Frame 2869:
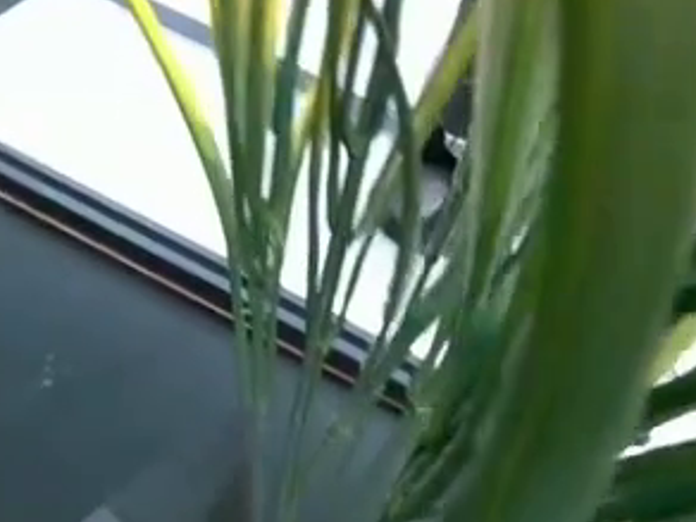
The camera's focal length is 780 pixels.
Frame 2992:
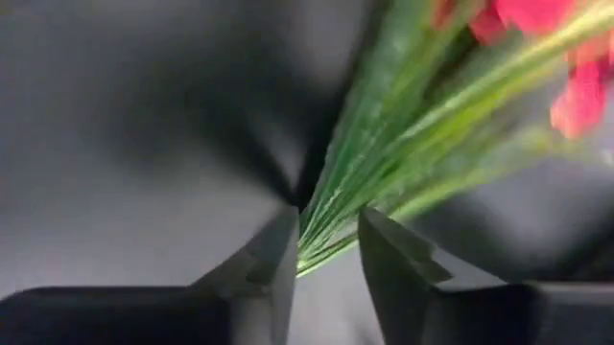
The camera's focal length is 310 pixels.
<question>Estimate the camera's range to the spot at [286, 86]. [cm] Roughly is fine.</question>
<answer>about 10 cm</answer>
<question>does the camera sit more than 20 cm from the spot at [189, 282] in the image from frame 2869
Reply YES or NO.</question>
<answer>YES</answer>
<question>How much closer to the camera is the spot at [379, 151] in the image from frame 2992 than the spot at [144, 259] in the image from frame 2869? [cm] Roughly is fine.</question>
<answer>30 cm</answer>
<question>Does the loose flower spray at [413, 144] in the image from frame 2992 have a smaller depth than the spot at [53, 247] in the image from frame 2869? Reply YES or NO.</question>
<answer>YES</answer>
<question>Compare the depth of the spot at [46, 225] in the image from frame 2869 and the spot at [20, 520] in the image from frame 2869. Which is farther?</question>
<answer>the spot at [46, 225] in the image from frame 2869</answer>
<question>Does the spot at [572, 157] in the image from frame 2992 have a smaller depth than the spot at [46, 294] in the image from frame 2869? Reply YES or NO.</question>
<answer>YES</answer>
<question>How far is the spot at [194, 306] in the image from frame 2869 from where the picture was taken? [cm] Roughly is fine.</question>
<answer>about 41 cm</answer>
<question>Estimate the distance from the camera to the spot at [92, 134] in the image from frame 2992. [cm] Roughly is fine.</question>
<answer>about 10 cm</answer>
